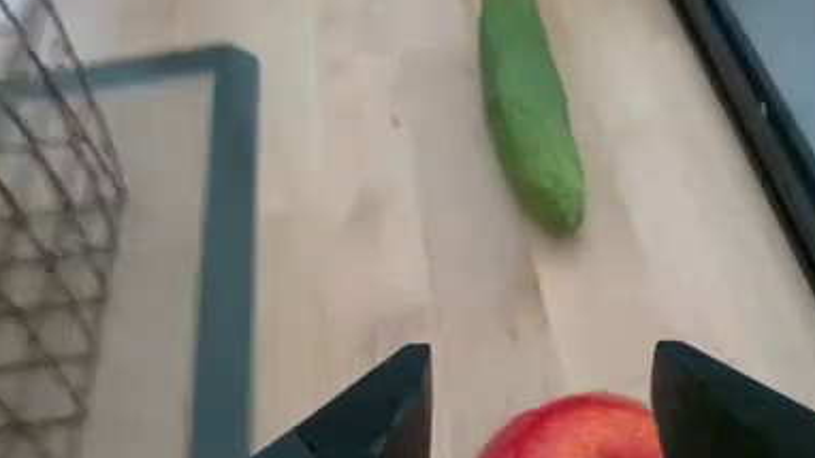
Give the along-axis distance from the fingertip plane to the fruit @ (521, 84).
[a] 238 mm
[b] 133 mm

[a] 238 mm

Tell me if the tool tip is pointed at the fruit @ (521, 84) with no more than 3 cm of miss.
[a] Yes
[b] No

[a] Yes

